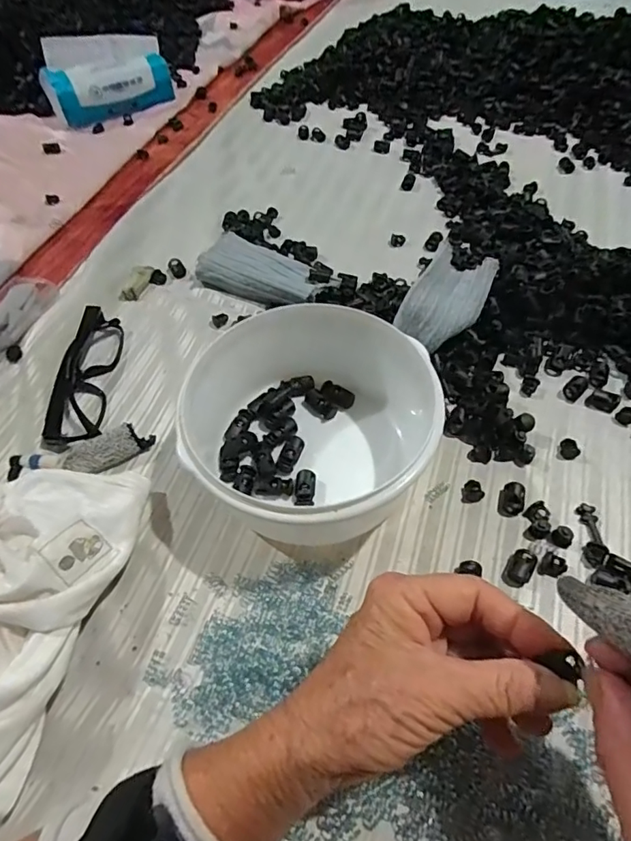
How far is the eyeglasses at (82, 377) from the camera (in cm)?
41.8
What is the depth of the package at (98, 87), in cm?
70.3
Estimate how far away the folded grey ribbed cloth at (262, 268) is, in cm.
47.6
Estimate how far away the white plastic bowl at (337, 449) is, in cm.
34.8
